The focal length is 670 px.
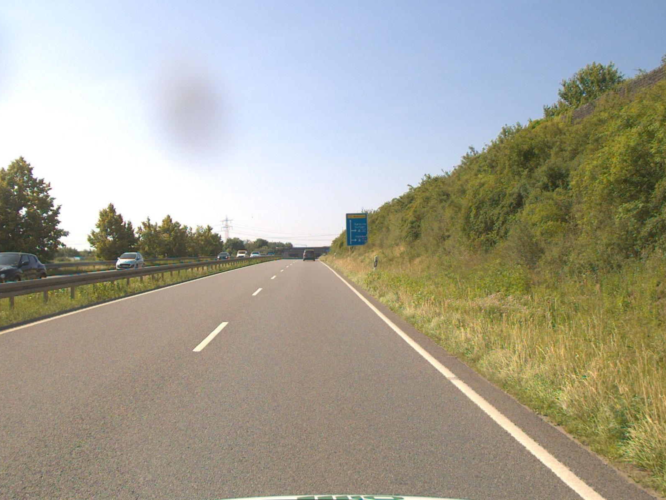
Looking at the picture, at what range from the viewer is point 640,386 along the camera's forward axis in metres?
6.30

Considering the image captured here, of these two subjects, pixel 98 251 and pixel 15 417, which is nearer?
pixel 15 417

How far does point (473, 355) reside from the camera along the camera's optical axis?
31.3ft

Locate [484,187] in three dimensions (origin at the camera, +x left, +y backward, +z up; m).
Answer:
(-5.33, -23.85, 2.09)

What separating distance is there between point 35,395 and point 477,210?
69.0 feet

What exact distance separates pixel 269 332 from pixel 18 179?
138 feet

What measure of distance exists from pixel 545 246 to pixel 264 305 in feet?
25.5

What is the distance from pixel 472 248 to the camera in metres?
26.4

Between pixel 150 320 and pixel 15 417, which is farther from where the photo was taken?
pixel 150 320

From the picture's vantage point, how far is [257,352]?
9854 millimetres

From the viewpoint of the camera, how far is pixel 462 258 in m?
28.3

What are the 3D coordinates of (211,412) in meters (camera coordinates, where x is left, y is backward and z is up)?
(1.15, -6.34, -1.47)

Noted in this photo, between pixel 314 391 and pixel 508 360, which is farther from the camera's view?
pixel 508 360

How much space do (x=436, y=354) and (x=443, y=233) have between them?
26053 mm

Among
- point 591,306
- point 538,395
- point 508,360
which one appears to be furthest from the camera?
point 591,306

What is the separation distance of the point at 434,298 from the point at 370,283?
910 centimetres

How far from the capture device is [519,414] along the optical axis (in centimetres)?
630

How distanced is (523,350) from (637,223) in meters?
7.04

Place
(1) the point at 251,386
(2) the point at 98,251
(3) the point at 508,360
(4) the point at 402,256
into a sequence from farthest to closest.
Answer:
(2) the point at 98,251 > (4) the point at 402,256 > (3) the point at 508,360 > (1) the point at 251,386

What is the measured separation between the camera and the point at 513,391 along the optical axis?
743cm

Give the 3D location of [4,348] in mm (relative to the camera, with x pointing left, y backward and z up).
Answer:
(5079, -10263, -1444)

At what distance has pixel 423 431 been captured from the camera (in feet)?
19.2

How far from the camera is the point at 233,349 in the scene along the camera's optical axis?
1008 centimetres
